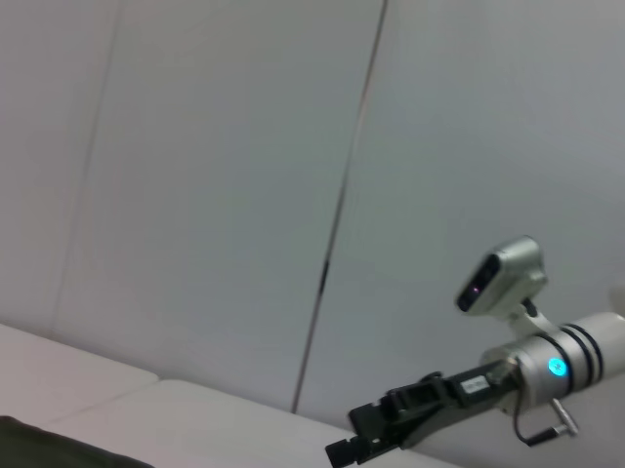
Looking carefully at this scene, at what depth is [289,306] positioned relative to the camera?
0.799 meters

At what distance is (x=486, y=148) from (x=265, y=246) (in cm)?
31.2

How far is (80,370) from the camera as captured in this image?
0.779 meters

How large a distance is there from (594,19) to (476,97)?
0.157 metres

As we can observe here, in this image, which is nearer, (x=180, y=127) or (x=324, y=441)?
(x=324, y=441)

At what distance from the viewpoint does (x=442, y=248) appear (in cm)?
74.6

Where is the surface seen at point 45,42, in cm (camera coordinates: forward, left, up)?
(91.5, 39.7, 29.9)

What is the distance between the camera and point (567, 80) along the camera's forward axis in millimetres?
710

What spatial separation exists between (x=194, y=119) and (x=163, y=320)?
0.290 m

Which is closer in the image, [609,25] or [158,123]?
[609,25]

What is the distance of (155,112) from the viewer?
86.3cm

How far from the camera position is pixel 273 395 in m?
0.799

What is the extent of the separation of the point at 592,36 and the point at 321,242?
1.332 ft

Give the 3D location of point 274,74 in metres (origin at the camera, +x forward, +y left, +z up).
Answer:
(0.814, 0.043, 0.224)

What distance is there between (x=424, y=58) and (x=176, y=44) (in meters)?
0.354

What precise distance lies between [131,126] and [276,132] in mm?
225

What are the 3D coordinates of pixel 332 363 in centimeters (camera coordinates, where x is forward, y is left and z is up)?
(78.2, -3.5, -16.5)

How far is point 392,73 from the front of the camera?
2.523 feet

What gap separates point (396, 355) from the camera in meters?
0.759

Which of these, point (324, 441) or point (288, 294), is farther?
point (288, 294)

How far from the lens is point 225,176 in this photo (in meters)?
0.830
